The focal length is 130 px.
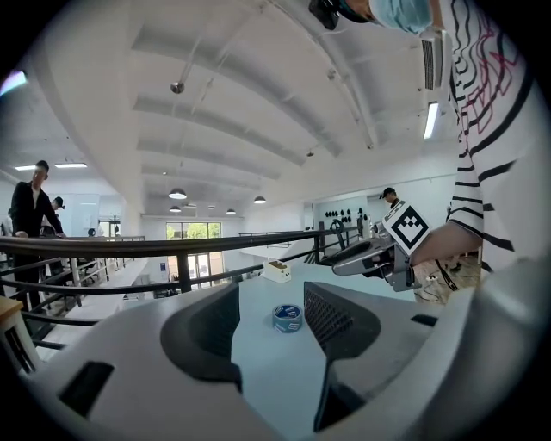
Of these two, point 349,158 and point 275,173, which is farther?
point 275,173

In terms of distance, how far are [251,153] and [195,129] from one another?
211.3 cm

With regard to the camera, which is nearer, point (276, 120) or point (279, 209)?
point (276, 120)

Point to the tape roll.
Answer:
(287, 318)

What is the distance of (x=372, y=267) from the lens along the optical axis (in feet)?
0.67

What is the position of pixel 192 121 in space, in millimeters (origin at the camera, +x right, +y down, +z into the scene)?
(-2043, -2442, 2414)

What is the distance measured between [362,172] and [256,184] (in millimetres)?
4816

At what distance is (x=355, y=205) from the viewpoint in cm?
493.0

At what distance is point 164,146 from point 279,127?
11.915 ft

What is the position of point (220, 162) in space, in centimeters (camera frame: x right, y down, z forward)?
(-203.3, -215.1, 439.7)

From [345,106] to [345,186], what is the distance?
2687 millimetres

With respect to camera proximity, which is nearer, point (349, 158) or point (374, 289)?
point (374, 289)

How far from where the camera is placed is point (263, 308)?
1.453ft

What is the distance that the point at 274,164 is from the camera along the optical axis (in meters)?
5.31

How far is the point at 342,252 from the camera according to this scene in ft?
0.96

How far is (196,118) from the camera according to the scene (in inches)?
96.49

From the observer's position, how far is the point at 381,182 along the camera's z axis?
3.52 meters

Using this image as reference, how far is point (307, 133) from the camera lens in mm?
3512
